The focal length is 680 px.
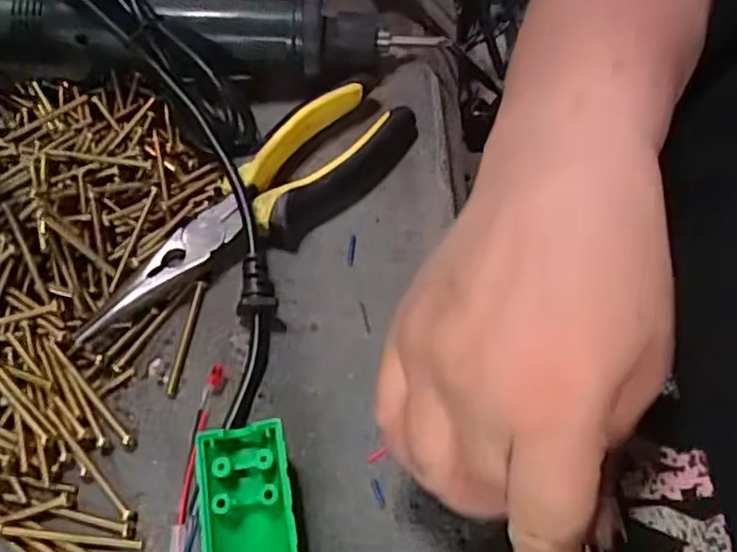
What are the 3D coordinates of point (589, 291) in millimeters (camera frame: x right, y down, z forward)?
(59, 4, 181)

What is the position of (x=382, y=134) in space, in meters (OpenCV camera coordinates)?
(0.007, -0.072, 0.343)

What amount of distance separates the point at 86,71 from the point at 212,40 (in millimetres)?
73

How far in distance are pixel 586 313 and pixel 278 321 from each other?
163 millimetres

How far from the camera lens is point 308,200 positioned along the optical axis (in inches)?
12.96

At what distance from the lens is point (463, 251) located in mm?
210

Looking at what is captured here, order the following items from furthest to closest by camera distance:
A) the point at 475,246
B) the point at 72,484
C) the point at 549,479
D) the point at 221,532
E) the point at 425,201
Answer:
1. the point at 425,201
2. the point at 72,484
3. the point at 221,532
4. the point at 475,246
5. the point at 549,479

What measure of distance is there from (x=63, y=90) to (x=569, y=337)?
0.31 metres

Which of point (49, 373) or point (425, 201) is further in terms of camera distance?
point (425, 201)

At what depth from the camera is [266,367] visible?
294 millimetres

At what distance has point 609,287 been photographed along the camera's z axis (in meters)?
0.18

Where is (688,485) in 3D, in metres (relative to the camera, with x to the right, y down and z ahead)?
(0.106, 0.069, 0.224)

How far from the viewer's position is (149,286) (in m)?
0.31

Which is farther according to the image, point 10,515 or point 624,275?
point 10,515

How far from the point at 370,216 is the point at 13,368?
0.573ft

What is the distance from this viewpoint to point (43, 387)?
11.03 inches

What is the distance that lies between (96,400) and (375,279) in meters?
0.14

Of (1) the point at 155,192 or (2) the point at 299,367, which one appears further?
(1) the point at 155,192

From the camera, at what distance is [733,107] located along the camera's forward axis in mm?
239

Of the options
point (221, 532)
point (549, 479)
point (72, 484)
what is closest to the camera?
point (549, 479)

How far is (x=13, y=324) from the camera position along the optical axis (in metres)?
0.29

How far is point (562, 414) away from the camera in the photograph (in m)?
0.17

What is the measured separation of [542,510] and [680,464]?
7.7 centimetres
